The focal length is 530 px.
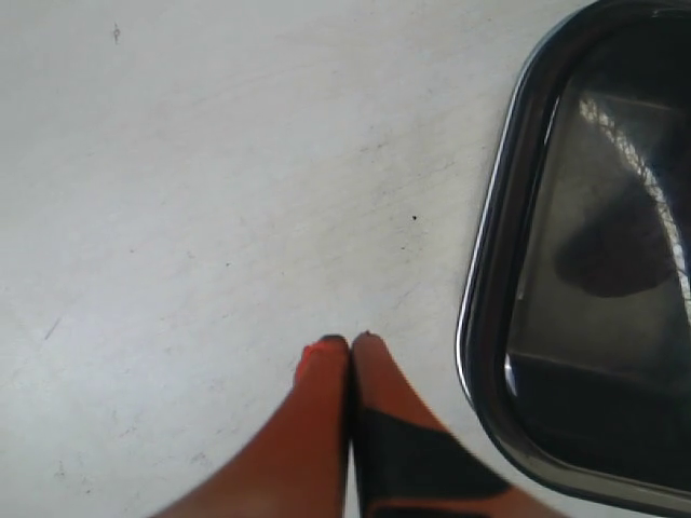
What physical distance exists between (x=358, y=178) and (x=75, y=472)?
18.8 centimetres

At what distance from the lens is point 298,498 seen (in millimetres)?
62

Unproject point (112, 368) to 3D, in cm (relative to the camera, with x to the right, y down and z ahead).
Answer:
(-10.4, 6.0, 24.2)

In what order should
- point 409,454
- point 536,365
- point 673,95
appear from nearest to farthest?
point 409,454 < point 673,95 < point 536,365

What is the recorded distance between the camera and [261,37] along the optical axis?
0.225 m

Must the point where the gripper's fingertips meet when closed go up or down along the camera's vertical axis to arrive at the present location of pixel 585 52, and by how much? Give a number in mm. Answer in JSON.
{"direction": "up", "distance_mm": 86}

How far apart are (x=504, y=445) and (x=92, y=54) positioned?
0.220 m

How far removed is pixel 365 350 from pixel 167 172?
6.18 inches

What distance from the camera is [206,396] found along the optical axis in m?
0.242

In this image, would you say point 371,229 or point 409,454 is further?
point 371,229

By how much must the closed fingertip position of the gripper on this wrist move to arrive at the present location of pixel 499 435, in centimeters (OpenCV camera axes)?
(4.7, 3.1, 4.8)

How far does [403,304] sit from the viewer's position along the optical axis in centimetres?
23.5

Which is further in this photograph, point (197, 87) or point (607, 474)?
point (197, 87)

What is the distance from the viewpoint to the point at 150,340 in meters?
0.240

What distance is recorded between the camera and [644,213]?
0.225 m

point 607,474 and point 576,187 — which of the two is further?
point 576,187

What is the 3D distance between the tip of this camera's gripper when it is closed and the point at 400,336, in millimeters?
119

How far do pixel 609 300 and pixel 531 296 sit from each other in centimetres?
3.3

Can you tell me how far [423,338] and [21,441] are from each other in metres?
0.191

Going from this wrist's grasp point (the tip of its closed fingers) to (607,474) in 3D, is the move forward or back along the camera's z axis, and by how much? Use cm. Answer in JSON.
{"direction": "forward", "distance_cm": 4.6}

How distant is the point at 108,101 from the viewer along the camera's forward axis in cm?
23.0

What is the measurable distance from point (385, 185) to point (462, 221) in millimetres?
37

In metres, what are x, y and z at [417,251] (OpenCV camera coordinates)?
(0.032, 0.007, 0.232)

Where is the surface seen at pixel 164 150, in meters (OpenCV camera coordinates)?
(-0.078, -0.037, 0.231)

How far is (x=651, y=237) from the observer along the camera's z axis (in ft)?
0.742

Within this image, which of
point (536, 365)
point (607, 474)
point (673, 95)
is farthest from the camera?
point (536, 365)

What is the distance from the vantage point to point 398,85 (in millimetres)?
225
